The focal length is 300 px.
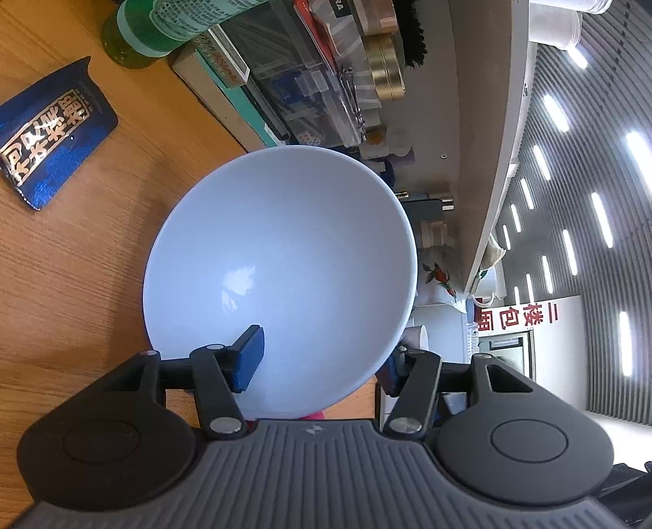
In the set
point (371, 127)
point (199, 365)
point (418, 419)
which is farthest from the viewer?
point (371, 127)

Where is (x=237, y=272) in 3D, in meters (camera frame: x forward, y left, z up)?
(0.159, 0.047, -0.005)

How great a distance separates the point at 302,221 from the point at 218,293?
2.33 inches

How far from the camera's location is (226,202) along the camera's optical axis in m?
0.149

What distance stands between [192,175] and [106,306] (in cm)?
11.5

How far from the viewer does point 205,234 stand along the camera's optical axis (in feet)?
0.491

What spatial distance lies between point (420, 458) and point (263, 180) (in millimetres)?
138

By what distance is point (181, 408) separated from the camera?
159 millimetres

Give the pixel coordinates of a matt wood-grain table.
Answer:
[82, 265]

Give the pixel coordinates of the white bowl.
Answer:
(281,281)

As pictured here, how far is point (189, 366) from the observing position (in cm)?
8.7

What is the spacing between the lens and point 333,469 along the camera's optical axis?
45 mm

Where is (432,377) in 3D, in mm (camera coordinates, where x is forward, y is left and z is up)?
(81, -32, -33)

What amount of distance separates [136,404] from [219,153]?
0.709 feet

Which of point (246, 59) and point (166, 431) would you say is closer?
point (166, 431)

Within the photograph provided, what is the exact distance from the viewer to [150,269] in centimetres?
13.6

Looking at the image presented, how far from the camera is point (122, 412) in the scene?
53mm

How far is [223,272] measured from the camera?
6.14 inches

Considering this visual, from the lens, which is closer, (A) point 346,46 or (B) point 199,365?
(B) point 199,365
